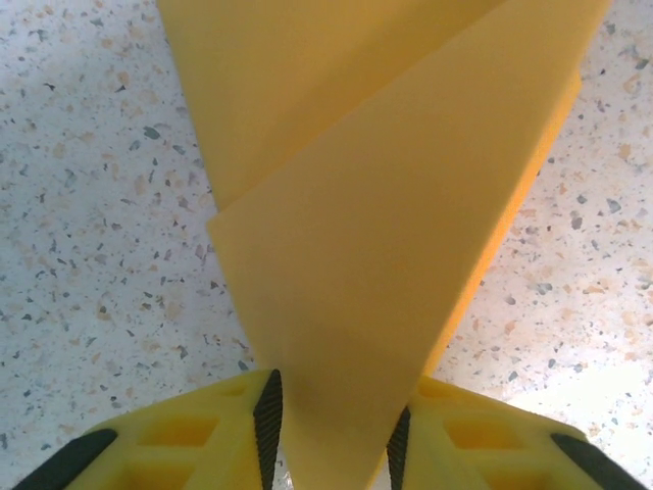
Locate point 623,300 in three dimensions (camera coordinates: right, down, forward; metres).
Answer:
(0.074, 0.014, 0.098)

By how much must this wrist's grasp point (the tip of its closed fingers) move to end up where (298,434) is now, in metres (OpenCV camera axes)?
(-0.009, 0.015, 0.009)

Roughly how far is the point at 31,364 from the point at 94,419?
0.95 inches

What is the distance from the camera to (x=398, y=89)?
0.091 metres

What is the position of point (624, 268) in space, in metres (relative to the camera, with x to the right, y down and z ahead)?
(0.075, 0.006, 0.098)

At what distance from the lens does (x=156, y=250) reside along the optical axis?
0.109 meters

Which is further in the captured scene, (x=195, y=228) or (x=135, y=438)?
(x=195, y=228)

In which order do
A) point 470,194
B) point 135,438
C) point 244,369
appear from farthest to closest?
point 244,369
point 470,194
point 135,438

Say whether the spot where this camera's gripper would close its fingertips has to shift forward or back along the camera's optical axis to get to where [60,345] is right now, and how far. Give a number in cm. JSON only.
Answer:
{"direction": "forward", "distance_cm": 1.8}

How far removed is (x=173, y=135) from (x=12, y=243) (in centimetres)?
5.7

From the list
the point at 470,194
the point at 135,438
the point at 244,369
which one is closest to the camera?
the point at 135,438

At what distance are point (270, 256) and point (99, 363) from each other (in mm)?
59

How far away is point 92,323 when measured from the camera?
0.363ft

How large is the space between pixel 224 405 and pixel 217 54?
0.088m

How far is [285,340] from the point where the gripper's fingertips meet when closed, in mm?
17

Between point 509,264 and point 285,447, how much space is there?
0.075 m

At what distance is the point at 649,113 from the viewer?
0.098m

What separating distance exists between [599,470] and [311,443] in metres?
0.066

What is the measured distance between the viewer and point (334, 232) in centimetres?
9.4

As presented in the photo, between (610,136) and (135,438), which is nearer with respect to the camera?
(135,438)

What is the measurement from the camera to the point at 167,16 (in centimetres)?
11.0

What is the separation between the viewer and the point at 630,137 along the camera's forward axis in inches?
3.89

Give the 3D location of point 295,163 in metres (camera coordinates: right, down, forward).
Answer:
(-0.008, -0.020, 0.098)

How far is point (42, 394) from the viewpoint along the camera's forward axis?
11.2 centimetres

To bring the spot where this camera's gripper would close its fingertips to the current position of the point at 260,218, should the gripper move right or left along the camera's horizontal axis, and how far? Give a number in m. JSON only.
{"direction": "left", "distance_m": 0.018}

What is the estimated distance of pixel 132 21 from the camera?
0.366 ft
